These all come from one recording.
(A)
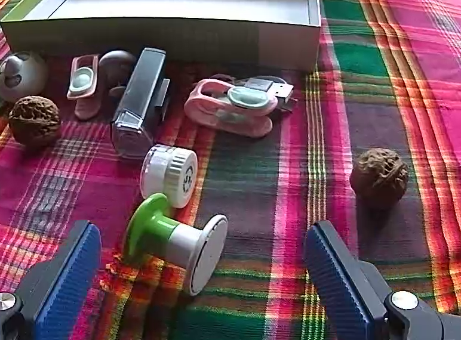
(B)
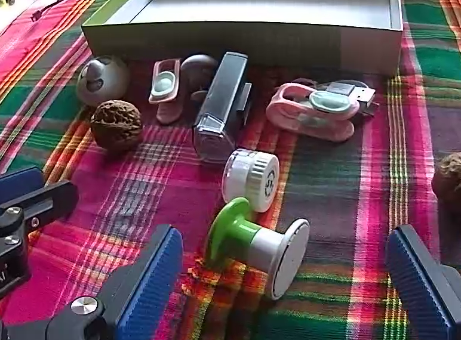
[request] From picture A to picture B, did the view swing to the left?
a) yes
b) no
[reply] a
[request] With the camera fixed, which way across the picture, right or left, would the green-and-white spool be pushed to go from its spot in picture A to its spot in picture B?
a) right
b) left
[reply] a
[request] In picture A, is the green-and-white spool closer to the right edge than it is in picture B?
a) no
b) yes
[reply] a
